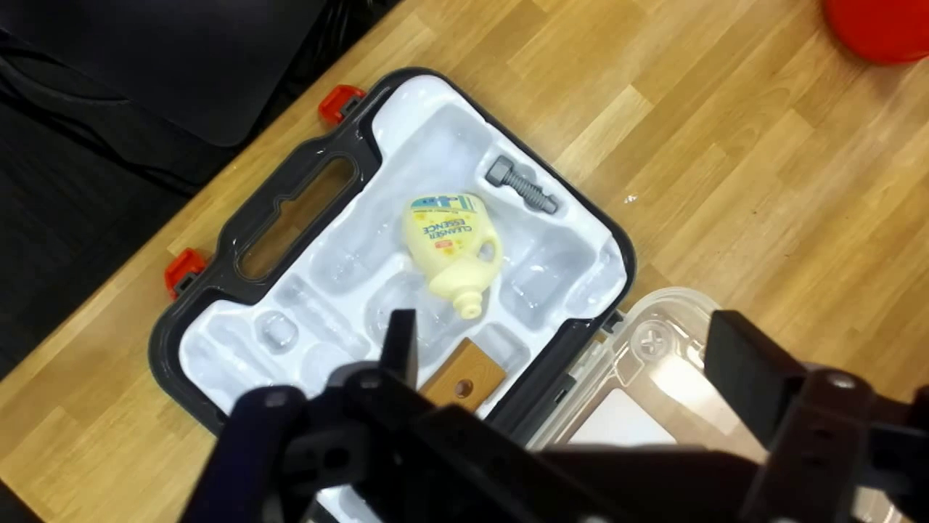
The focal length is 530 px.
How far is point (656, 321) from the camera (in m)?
0.42
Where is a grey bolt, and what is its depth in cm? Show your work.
Position in the image: (521, 186)
Edge pixels: (492, 165), (555, 212)
Size in the image = sqrt((555 - 492)^2 + (212 - 165)^2) = 79 px
Physical size ≈ 5.5 cm
Distance from the camera = focal length * physical size / size in the image = 530 * 5.5 / 79 = 36.9 cm
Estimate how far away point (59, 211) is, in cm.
111.8
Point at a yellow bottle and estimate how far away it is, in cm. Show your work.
Position in the image: (453, 250)
Edge pixels: (430, 195), (482, 307)
Size in the image = sqrt((482 - 430)^2 + (307 - 195)^2) = 123 px
Physical size ≈ 8.1 cm
Distance from the camera = focal length * physical size / size in the image = 530 * 8.1 / 123 = 34.9 cm
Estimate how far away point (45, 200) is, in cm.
111.5
